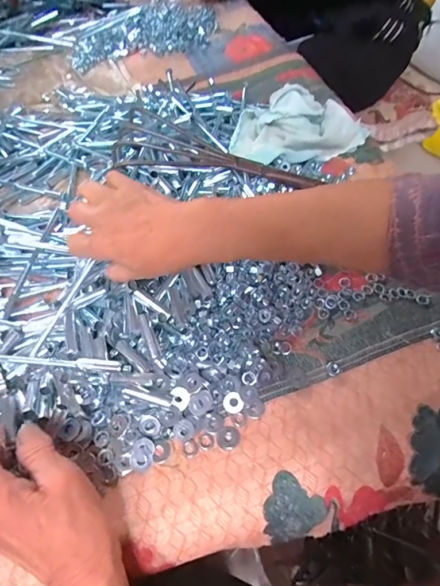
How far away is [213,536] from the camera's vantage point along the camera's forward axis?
0.296 metres

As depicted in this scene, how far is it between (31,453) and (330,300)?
12.26 inches

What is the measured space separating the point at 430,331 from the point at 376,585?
387mm

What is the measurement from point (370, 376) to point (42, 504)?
0.291 meters

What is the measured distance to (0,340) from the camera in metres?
0.373

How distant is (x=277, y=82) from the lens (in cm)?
65.7

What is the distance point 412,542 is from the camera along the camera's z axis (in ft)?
1.864

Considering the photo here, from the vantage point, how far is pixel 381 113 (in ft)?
3.147

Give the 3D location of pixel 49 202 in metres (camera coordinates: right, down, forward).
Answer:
(-0.229, -0.122, 0.504)

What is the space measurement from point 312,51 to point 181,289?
821 mm

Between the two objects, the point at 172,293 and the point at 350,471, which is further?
the point at 172,293

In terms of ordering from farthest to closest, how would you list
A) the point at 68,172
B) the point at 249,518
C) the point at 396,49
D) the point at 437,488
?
the point at 396,49, the point at 68,172, the point at 437,488, the point at 249,518

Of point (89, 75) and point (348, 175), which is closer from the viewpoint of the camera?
point (348, 175)

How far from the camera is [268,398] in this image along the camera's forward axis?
1.152 feet

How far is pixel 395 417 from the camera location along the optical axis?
337 mm

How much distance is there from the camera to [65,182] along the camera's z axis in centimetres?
51.2

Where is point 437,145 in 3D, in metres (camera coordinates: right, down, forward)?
(0.828, -0.560, 1.424)

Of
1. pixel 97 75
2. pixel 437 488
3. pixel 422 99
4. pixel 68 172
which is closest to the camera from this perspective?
pixel 437 488

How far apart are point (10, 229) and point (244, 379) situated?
32.8 centimetres

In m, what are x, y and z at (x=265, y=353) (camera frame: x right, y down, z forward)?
(0.046, 0.061, 0.377)

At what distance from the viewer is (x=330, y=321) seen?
400 mm

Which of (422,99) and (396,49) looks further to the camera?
(422,99)

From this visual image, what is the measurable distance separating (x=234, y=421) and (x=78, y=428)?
0.136 metres
